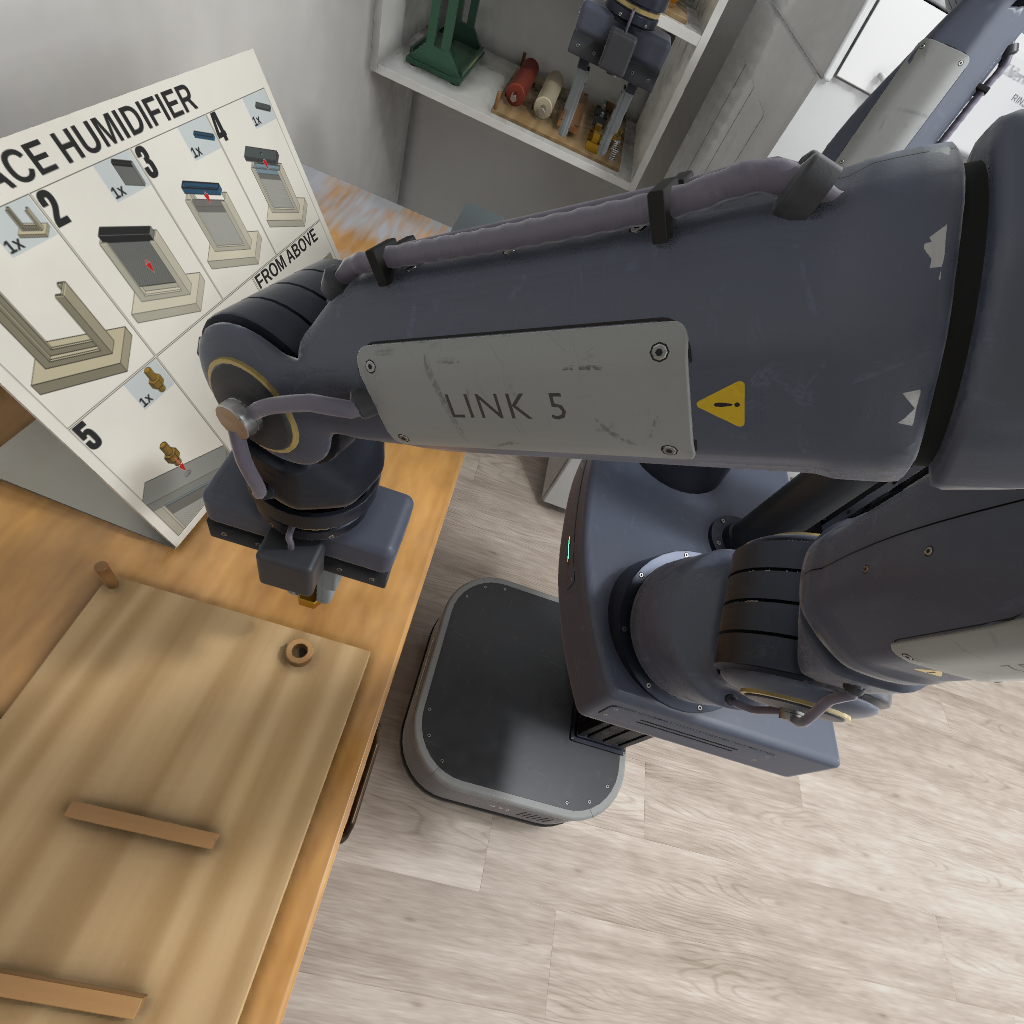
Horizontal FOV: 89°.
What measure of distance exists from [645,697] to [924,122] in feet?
1.917

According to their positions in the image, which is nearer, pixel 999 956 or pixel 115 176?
pixel 115 176

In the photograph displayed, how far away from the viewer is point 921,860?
1518 mm

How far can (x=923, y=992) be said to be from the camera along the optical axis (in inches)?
51.96

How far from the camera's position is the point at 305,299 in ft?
0.643

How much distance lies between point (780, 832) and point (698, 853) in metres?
0.279

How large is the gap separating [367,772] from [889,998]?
1.600 m

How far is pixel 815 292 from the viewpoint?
10.1 cm

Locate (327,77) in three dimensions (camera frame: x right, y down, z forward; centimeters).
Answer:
(-37.3, -87.8, 105.1)

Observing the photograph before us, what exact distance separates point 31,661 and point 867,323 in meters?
0.577

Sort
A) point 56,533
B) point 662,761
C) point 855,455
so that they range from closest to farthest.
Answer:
point 855,455 → point 56,533 → point 662,761

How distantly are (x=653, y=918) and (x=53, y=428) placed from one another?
147.1 cm

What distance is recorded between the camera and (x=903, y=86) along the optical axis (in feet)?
1.523

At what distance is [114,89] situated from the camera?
22.66 inches

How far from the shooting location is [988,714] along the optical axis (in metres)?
1.928

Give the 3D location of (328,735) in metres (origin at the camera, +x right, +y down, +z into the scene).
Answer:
(-0.159, 0.193, 0.450)

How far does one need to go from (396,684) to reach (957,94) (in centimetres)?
136.1

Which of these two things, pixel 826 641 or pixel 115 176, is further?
pixel 115 176

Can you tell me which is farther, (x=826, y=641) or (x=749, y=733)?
(x=749, y=733)

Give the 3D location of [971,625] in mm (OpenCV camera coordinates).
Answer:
(162, 40, 183)

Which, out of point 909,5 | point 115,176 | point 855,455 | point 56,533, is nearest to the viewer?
point 855,455

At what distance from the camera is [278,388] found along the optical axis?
0.188 meters

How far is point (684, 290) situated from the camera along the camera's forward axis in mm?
114
